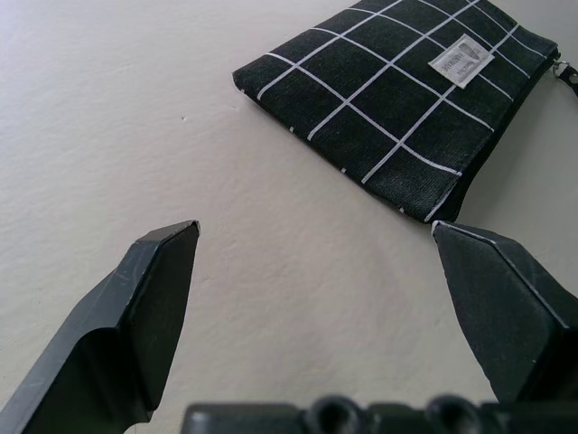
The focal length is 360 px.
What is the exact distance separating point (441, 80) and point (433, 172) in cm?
7.1

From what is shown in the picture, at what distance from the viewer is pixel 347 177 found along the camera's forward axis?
0.609 ft

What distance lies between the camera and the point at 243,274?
14.8 cm

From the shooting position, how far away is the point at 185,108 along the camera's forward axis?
190 millimetres

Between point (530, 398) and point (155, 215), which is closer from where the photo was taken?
point (530, 398)

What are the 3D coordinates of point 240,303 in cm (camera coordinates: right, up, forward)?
(-1.9, -3.4, 14.1)

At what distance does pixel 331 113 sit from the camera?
18.8 centimetres

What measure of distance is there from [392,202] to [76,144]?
0.152 m

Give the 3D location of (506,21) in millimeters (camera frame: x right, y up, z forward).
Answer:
(162, 147, 262)

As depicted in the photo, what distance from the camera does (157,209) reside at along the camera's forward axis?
15.5cm

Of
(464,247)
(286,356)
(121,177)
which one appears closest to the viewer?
(464,247)

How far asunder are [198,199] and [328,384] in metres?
0.095

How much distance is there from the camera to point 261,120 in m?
0.195

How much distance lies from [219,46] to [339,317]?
0.580 feet

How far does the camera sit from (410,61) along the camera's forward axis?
0.696 ft

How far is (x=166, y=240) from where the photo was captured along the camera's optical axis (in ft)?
0.259

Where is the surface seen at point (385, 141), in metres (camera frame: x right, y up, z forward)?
(0.050, 0.039, 0.184)

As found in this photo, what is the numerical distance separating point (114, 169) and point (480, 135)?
18.6 centimetres

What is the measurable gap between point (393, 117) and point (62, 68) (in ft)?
0.583

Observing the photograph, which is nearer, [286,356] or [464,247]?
[464,247]

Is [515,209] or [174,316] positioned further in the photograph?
[515,209]

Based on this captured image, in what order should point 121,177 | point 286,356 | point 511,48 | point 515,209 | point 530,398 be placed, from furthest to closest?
point 511,48, point 515,209, point 121,177, point 286,356, point 530,398

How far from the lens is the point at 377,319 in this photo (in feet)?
0.486
